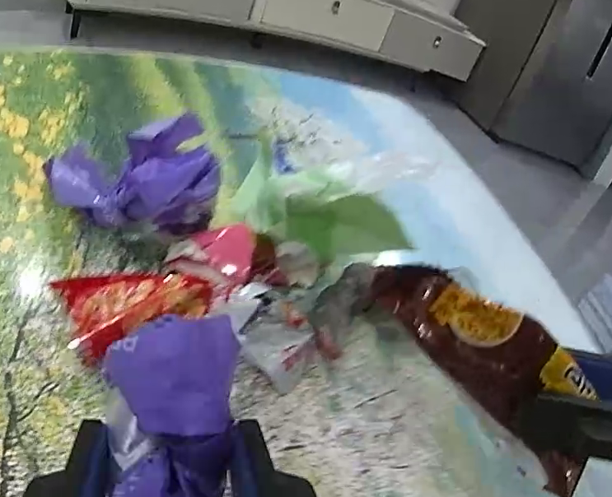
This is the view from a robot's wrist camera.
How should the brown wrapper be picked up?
Pinch it gently by a crumpled fold, since it is light and flexible and may slip or shift.
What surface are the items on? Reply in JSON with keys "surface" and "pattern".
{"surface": "table", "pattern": "painted landscape"}
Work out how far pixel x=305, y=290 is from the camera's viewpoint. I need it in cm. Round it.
26 cm.
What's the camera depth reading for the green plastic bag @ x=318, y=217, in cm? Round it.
23 cm.
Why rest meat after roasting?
Resting lets the juices settle, so less is lost when the meat is cut.
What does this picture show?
Several crumpled, colourful wrappers lie on a table with a painted landscape design, with dark gripper parts at the bottom and right edges.
